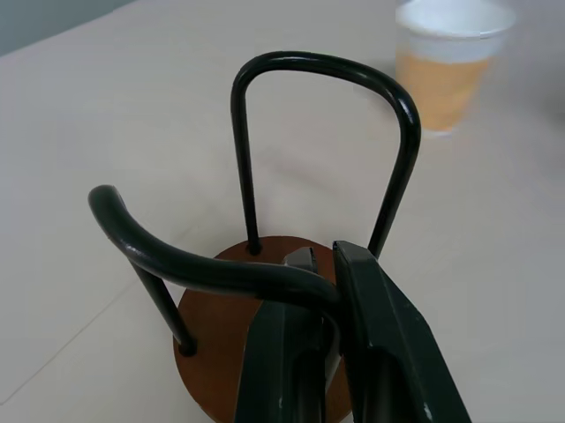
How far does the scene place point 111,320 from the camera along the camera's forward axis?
7.95 inches

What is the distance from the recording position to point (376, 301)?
0.068m

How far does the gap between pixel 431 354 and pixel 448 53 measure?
9.69 inches

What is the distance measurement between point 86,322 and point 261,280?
186 millimetres

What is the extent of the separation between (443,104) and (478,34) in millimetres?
56

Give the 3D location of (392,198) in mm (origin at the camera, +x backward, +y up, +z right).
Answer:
(-112, 5, 35)

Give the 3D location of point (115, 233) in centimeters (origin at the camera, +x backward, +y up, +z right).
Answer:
(-6.5, -0.4, -3.1)

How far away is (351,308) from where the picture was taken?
6.9 cm

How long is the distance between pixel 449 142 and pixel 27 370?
331mm

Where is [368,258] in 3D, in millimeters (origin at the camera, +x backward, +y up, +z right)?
(-80, -11, 20)

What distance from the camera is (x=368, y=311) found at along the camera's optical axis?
0.066 meters

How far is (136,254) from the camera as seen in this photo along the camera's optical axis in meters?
0.063

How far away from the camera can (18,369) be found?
0.615 feet

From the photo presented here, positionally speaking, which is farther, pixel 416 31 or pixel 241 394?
pixel 416 31

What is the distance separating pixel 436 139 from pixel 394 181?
0.692 ft

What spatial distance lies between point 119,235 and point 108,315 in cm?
16.8

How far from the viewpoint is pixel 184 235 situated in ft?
0.771

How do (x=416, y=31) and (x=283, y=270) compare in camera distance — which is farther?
(x=416, y=31)

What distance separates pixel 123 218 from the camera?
6.6 cm

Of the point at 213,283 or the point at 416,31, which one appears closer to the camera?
the point at 213,283

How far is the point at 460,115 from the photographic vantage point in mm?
291
